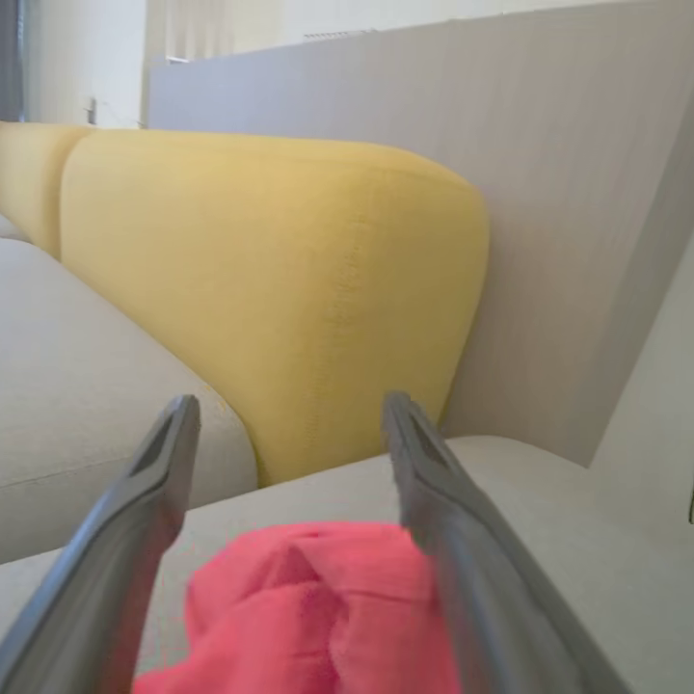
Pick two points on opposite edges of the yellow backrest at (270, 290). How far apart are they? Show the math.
Real size ≈ 44.2 cm
Endpoints: (259, 462), (280, 139)
Size in the image = sqrt((280 - 259)^2 + (462 - 139)^2) = 324 px
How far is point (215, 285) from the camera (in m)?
0.687
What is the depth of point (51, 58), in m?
2.271
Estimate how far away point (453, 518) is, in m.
0.074
